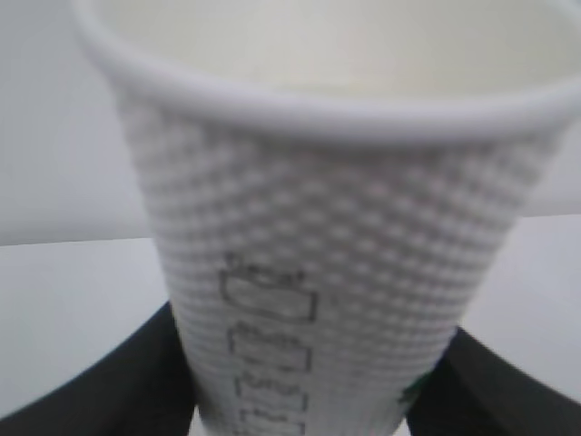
Which has the lower depth value, the point at [555, 255] or the point at [293, 401]?
Answer:
The point at [293, 401]
Depth reading at the point at [505, 24] (centimetres)? Round it.
Answer:
Around 8 cm
For this image, determine the depth of the point at [363, 57]. Measure in centimetres. Round it.
Answer:
Around 11 cm
The point at [40, 337]: how much farther than the point at [469, 395] (centimetres)? Round it.
Answer:
Around 18 cm
What's the as-the-crow-flies distance from the point at [505, 24] to the point at [40, 337] (centimetres)? Round it.
Answer:
Around 27 cm
Distance of the point at [236, 356] from the lens (centimetres)? Round it.
Answer:
Around 7 cm
